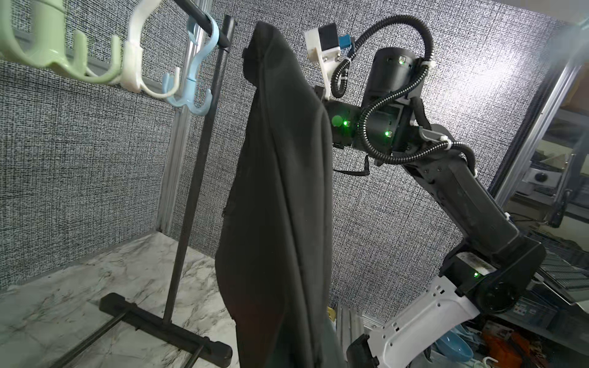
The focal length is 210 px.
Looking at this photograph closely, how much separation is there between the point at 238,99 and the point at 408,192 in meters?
0.610

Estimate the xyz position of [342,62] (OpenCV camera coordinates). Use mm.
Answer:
(58, -162, 285)

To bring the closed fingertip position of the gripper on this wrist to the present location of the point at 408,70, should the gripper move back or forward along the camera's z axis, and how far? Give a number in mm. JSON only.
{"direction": "forward", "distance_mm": 170}

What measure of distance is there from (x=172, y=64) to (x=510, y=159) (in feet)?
3.328

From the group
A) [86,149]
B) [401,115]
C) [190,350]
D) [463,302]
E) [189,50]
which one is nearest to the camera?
[401,115]

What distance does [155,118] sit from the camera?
64.0cm

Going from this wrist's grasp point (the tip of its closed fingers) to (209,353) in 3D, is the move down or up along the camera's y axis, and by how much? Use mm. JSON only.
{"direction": "down", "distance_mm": 268}

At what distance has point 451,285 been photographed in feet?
1.123

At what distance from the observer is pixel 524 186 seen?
55.1 centimetres

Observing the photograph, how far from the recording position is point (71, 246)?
20.83 inches

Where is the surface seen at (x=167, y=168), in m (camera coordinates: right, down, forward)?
(-0.489, -0.064, 0.752)

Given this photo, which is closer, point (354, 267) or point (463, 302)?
point (463, 302)

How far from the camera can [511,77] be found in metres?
0.544

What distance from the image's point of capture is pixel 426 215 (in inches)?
24.85

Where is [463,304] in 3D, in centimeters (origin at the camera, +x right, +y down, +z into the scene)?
(25.7, 17.2, 32.5)

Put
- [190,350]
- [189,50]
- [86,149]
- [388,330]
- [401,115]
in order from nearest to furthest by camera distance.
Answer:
[401,115]
[388,330]
[190,350]
[86,149]
[189,50]

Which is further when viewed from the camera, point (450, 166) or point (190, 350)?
point (190, 350)

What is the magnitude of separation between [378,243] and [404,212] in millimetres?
126

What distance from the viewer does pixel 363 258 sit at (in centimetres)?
68.5

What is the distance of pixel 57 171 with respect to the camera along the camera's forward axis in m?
0.461

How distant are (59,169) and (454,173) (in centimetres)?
78.2

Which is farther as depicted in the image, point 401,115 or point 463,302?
point 463,302

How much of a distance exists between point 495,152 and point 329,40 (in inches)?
23.69

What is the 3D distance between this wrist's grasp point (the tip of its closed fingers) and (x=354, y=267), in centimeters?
66.0

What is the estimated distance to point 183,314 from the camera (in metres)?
0.492

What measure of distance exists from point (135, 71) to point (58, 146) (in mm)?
454

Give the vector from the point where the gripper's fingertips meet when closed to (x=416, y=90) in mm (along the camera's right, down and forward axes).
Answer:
(148, -168, 170)
